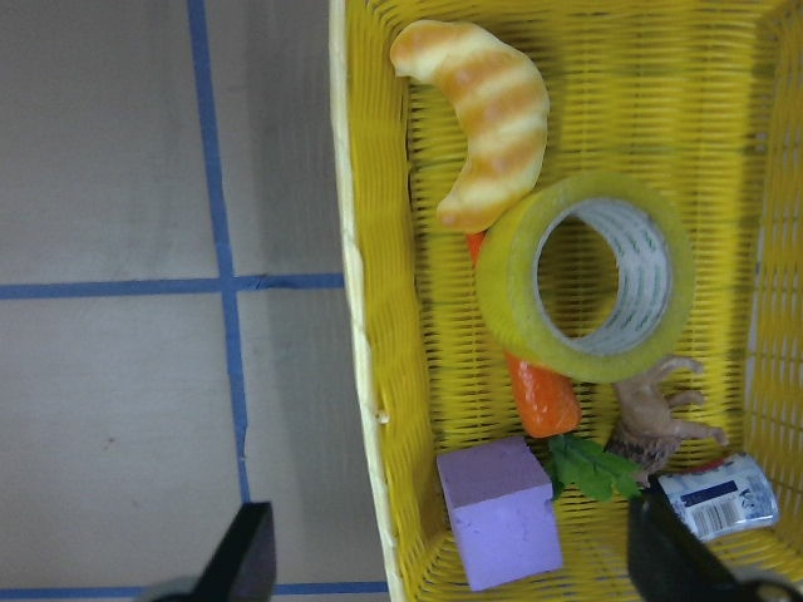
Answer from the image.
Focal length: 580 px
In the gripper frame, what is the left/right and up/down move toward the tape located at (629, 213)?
In the gripper's own frame, pointing the fingers straight at the tape located at (629, 213) calls for a shift of 10.7 centimeters to the right and 8.9 centimeters up.
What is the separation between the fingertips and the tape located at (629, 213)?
Measured from the fingertips, the tape located at (629, 213) is 21.4 centimeters away.
